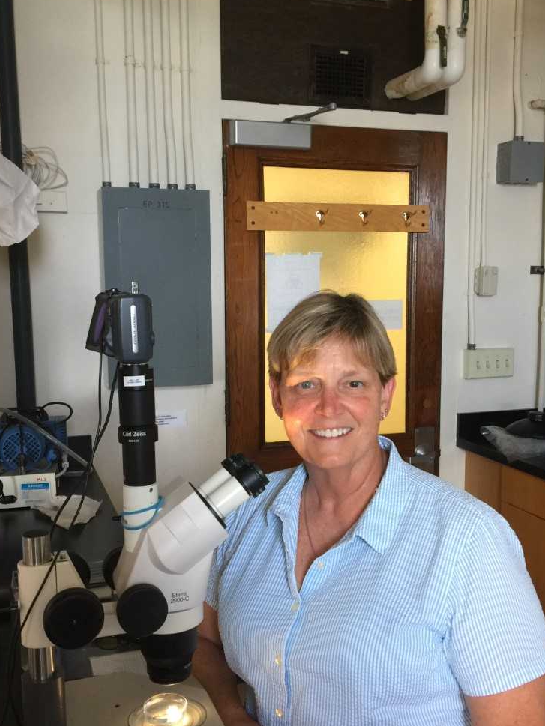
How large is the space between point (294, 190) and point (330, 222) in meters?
0.18

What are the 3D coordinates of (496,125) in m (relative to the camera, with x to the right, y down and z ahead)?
(0.90, -0.96, 2.99)

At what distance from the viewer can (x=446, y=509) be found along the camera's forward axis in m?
1.14

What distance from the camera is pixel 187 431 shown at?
272 cm

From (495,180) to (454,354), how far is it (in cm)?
72

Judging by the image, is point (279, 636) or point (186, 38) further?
point (186, 38)

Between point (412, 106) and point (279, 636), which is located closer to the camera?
point (279, 636)

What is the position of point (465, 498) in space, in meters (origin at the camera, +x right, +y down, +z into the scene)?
(0.31, 0.22, 1.17)

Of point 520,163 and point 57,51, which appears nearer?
point 57,51

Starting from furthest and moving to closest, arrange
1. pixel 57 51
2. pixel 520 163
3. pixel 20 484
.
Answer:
pixel 520 163
pixel 57 51
pixel 20 484

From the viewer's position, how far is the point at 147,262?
257 cm

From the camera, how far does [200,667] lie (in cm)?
129

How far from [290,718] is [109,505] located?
107 centimetres

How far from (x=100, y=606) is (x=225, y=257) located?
205cm

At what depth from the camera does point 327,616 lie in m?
1.13

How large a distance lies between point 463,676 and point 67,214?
203 cm

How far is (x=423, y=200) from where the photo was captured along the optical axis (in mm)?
2918

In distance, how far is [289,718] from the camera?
1.14 m

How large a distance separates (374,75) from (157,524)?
8.05 feet

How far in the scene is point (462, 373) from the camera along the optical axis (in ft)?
9.99

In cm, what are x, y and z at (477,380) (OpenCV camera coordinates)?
(86, 7, 307)

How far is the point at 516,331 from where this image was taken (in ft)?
10.2

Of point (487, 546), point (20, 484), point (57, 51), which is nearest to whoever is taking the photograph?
point (487, 546)
